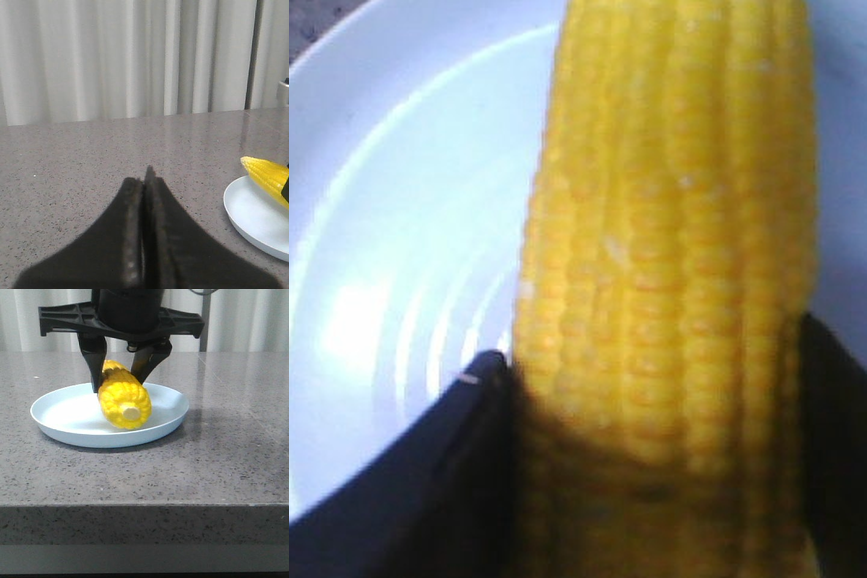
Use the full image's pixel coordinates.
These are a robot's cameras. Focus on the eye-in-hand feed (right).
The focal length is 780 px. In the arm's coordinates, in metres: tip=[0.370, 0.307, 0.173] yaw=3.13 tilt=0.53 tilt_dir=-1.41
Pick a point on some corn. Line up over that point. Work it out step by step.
Corn: pixel (674, 259)
Going straight down, the gripper lands at: (664, 405)
Error right in the image ≈ 0.004 m
Error up in the image ≈ 0.021 m
Image right, in the arm's axes = (cos(yaw), sin(yaw)) = (cos(3.13), sin(3.13)) = (-1.000, 0.012)
Image up, in the arm's axes = (-sin(yaw), cos(yaw)) = (-0.012, -1.000)
Move = error right × image right + error up × image up = 0.004 × (-1.000, 0.012) + 0.021 × (-0.012, -1.000) = (-0.004, -0.021) m
Target = tip + move = (0.370, 0.307) + (-0.004, -0.021) = (0.366, 0.286) m
Distance to move = √((-0.004)² + (-0.021)²) = 0.021 m
Lined up already (within 0.02 m)? 0.021 ≥ 0.02, so no
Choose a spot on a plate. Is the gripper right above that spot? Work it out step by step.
Plate: pixel (334, 304)
Going straight down, the gripper lands at: (664, 405)
Error right in the image ≈ -0.072 m
Error up in the image ≈ 0.018 m
Image right, in the arm's axes = (cos(yaw), sin(yaw)) = (cos(3.13), sin(3.13)) = (-1.000, 0.012)
Image up, in the arm's axes = (-sin(yaw), cos(yaw)) = (-0.012, -1.000)
Move = error right × image right + error up × image up = -0.072 × (-1.000, 0.012) + 0.018 × (-0.012, -1.000) = (0.072, -0.019) m
Target = tip + move = (0.370, 0.307) + (0.072, -0.019) = (0.442, 0.288) m
Distance to move = √(0.072² + (-0.019)²) = 0.074 m
Lined up (within 0.02 m)? 0.074 ≥ 0.02, so no
